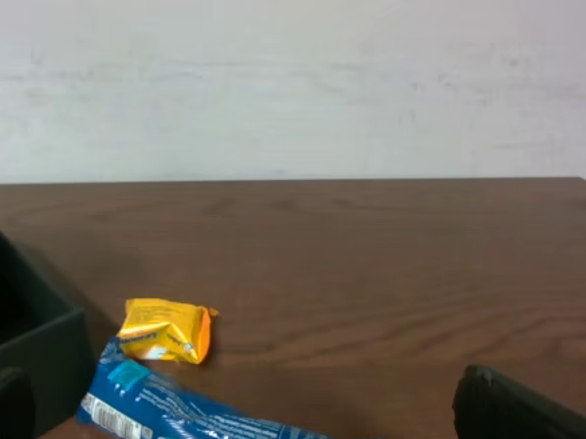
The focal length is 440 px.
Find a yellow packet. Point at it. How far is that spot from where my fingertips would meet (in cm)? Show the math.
Where the fingertips would meet: pixel (240, 400), depth: about 9.5 cm
Yellow packet: pixel (162, 334), depth: about 30.8 cm
Ahead = object depth - fingertip depth = 30.8 - 9.5 = 21.3 cm
Right of the fingertips: about -5.5 cm
Down from the fingertips: about 3.2 cm
Total distance = sqrt(ahead^2 + right^2 + down^2) = sqrt(21.3^2 + (-5.5)^2 + 3.2^2) = 22.2 cm
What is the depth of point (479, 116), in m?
0.584
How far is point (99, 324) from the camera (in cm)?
35.5
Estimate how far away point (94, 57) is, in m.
0.533
